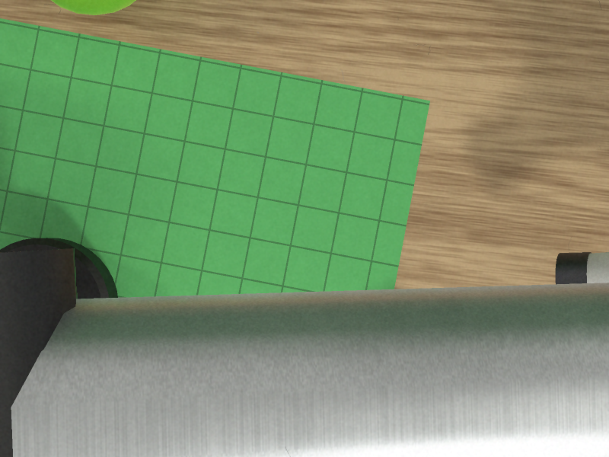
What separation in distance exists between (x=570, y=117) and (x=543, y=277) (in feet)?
0.347

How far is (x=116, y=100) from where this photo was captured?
59.9 centimetres

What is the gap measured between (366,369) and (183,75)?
17.04 inches

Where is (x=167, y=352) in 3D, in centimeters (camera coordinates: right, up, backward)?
(-2.9, -2.6, -19.3)

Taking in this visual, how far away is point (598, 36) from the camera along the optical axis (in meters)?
0.600

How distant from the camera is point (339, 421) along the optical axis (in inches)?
7.63

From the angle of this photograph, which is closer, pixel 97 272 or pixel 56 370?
pixel 56 370

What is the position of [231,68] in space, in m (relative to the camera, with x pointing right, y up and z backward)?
(-0.047, 0.105, -0.600)

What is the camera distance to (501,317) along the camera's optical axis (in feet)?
0.688

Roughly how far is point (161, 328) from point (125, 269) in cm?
41.0

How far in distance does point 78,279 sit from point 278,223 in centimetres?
13.2

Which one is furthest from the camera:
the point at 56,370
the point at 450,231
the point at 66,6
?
the point at 450,231

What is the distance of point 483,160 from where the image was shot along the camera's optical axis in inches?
23.61

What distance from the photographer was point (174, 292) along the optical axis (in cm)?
59.9

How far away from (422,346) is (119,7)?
420mm

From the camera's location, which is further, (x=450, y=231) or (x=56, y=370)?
(x=450, y=231)

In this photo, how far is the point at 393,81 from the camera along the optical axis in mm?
600

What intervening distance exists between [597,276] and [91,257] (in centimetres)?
30.4

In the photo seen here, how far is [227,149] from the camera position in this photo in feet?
1.966

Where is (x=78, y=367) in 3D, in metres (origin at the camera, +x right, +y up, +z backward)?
(-0.046, -0.029, -0.189)

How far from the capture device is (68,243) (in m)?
0.575

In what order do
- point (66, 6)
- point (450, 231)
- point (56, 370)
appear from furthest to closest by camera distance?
point (450, 231)
point (66, 6)
point (56, 370)
